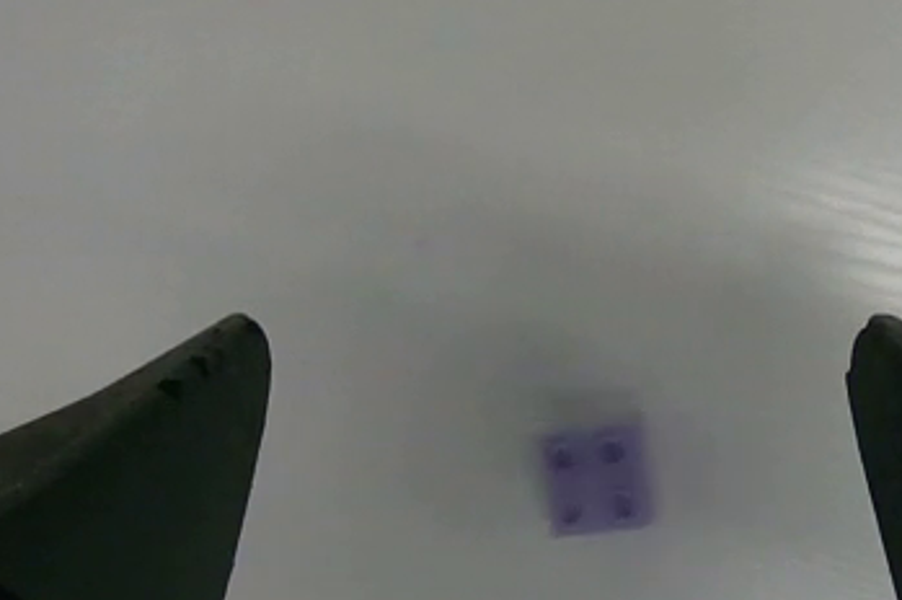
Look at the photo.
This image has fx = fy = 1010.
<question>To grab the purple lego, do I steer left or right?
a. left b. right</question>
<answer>b</answer>
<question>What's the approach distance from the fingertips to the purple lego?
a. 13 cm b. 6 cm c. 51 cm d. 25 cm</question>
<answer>b</answer>
